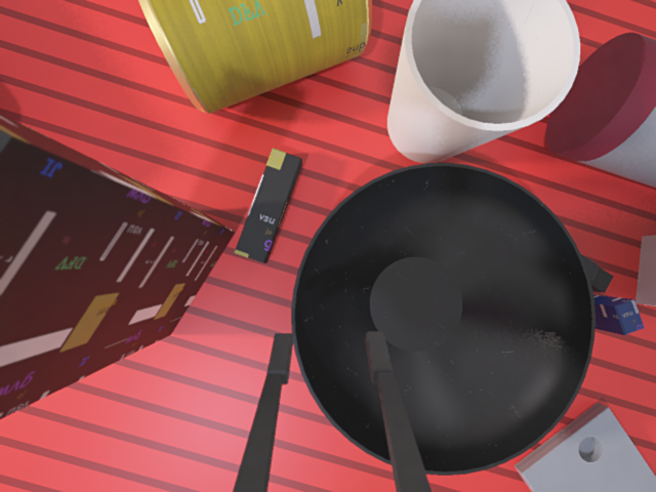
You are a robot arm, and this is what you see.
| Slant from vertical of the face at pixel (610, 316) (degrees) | 0 |
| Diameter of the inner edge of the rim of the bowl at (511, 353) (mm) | 157 |
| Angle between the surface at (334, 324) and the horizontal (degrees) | 41 |
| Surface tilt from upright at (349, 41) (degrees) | 11 |
